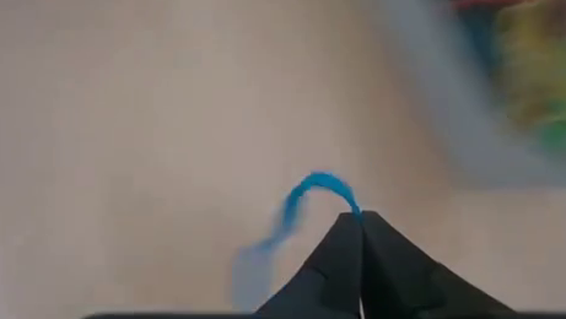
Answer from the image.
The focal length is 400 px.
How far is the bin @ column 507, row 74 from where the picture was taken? about 8.3 in
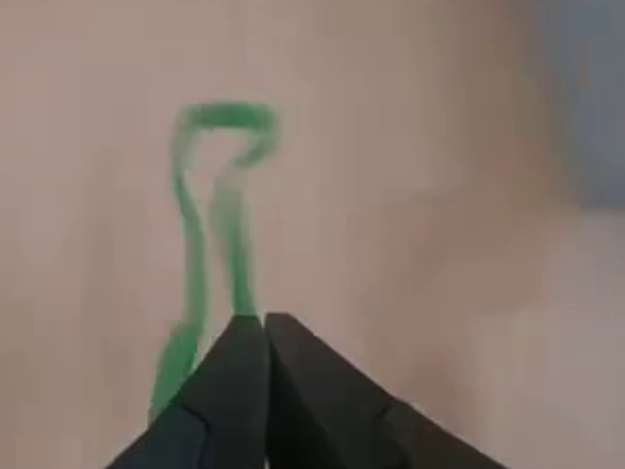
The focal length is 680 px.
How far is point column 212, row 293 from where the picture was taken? about 8.8 in
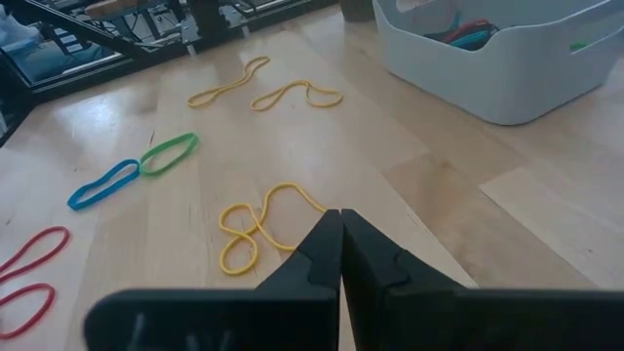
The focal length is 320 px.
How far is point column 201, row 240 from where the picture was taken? about 9.2 in
